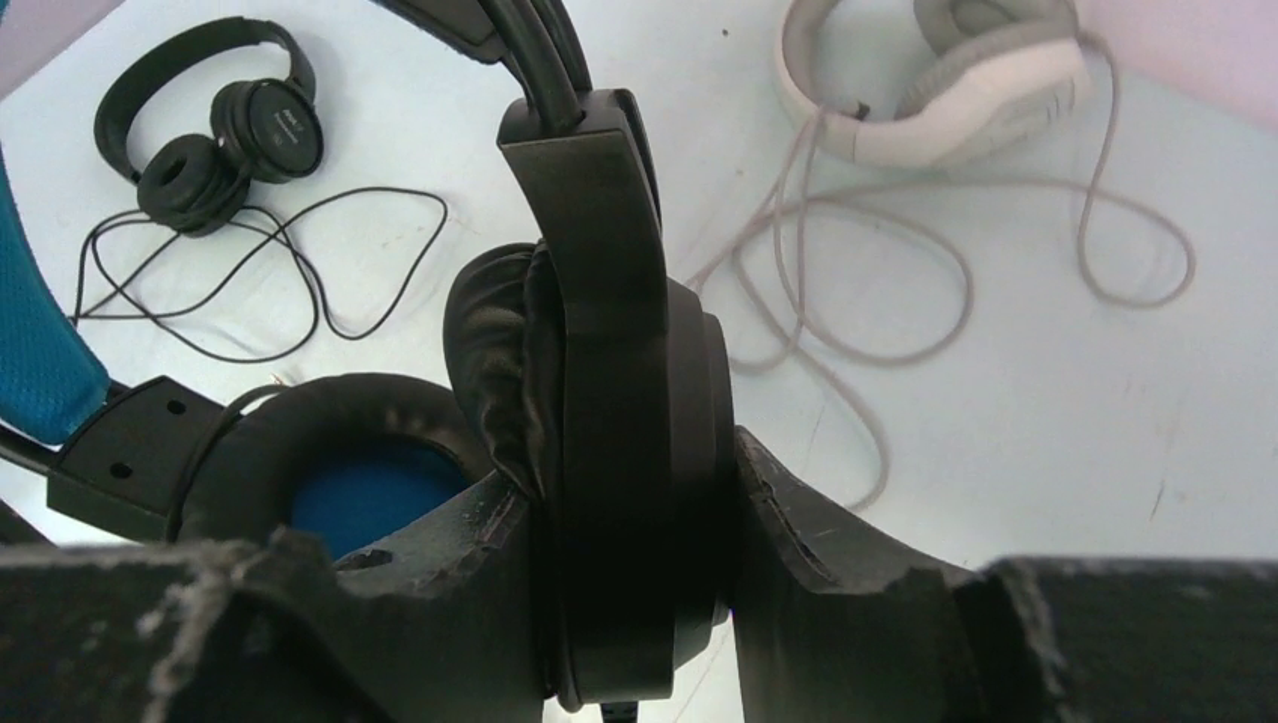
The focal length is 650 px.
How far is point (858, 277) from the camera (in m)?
0.44
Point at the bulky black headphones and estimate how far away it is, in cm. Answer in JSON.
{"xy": [264, 146], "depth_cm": 42.8}
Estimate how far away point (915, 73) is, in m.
0.50
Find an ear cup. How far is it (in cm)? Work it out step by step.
Pixel: (193, 192)
Edge pixels: (155, 155), (228, 221)
Size in pixels = sqrt((228 - 155)^2 + (221 - 155)^2) = 98 px
Actual size ≈ 6.8 cm
Depth = focal length * actual size / size in pixels = 650 * 6.8 / 98 = 45.1 cm
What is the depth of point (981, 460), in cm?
40.0
